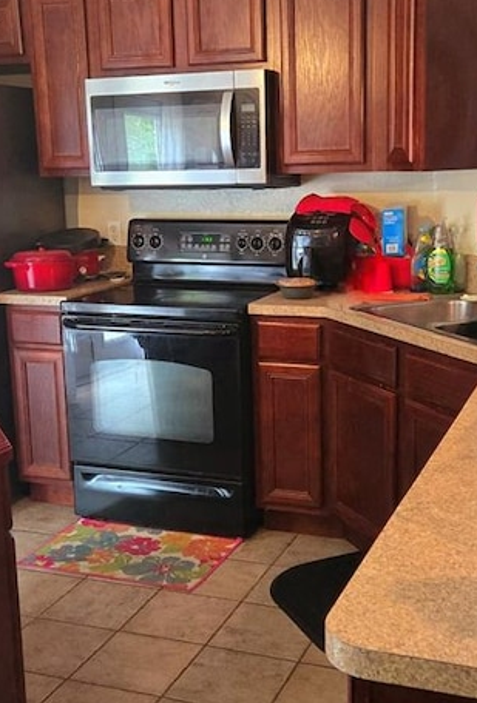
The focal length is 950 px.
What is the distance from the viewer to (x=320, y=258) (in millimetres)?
3547

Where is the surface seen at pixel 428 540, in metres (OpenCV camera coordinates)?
(0.25, 0.25, 1.28)

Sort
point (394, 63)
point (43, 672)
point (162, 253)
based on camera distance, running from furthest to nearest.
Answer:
point (162, 253), point (394, 63), point (43, 672)

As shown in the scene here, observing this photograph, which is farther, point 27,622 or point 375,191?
point 375,191

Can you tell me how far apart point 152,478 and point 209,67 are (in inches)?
62.6

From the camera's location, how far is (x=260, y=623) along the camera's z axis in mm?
2952

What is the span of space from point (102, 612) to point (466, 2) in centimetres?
233

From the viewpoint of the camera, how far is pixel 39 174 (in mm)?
4078

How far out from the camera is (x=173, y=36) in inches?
145

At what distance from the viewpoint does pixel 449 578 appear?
3.81ft

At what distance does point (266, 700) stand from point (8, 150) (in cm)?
243

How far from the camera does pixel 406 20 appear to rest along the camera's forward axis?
10.6 ft

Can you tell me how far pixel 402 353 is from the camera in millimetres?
2974

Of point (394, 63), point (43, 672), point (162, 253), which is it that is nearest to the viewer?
point (43, 672)

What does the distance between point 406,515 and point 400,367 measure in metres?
1.65

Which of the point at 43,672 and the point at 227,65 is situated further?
the point at 227,65

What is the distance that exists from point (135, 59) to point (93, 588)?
202 cm

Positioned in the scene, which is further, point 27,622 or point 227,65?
point 227,65

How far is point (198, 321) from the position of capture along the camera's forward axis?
11.4 ft

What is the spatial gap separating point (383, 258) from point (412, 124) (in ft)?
1.80

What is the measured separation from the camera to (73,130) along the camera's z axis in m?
3.91

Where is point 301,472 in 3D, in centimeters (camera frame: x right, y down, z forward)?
(23, 45, 352)

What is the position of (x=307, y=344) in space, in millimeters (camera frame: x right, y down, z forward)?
(246, -24, 3412)
